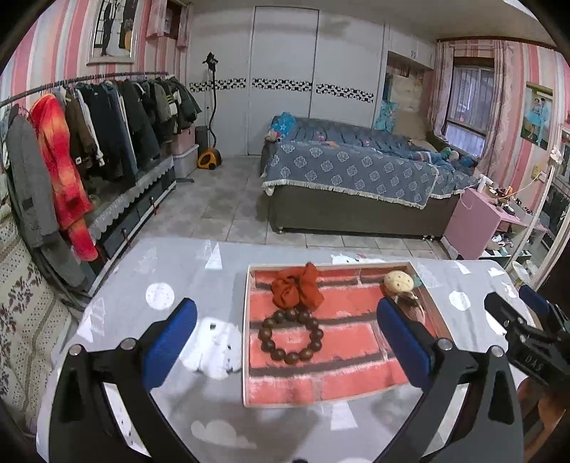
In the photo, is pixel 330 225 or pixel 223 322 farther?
pixel 330 225

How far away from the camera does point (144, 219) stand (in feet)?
5.63

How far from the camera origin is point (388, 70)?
8.258ft

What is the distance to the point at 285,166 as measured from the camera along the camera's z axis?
1.39m

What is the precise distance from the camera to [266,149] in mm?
2585

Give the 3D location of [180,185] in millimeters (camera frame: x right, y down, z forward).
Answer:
(-1281, -593, 2413)

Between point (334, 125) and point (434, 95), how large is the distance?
181.3 cm

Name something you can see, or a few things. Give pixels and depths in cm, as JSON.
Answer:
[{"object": "smooth counter", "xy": [171, 270], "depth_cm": 38.1}, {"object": "matt brick-print tray", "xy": [320, 384], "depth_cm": 24.3}]

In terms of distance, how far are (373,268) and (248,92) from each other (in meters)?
3.25

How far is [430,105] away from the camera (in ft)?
8.20

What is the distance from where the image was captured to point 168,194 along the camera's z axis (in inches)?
87.31

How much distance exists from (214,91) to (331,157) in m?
2.29

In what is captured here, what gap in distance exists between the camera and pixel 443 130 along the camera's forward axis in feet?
8.18

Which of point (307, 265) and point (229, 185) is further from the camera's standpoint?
point (229, 185)

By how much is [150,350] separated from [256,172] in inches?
113.33

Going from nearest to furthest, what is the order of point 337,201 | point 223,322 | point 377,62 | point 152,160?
1. point 223,322
2. point 337,201
3. point 152,160
4. point 377,62

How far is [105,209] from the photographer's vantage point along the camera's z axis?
1168 millimetres

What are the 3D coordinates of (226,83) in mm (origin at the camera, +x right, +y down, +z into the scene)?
(-869, -2236, 2618)
